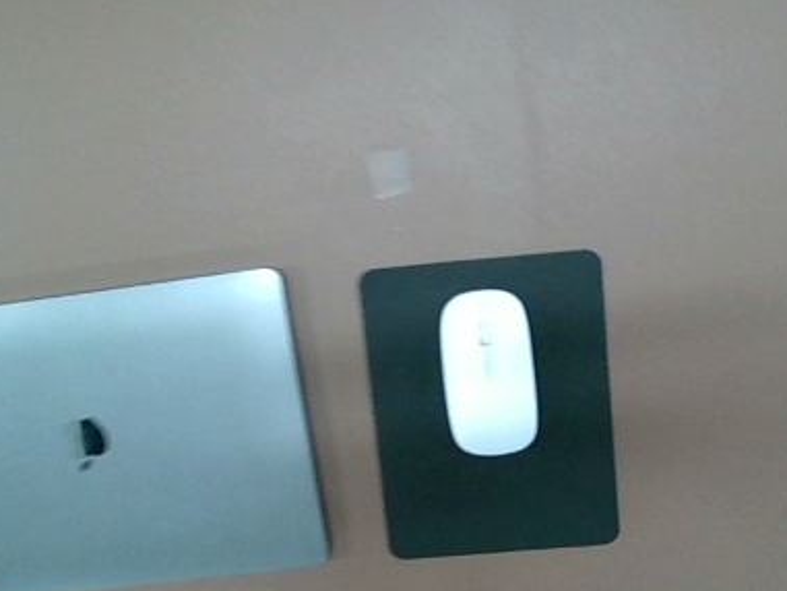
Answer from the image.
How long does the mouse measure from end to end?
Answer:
11.6 cm.
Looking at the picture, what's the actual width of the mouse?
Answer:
6.2 cm.
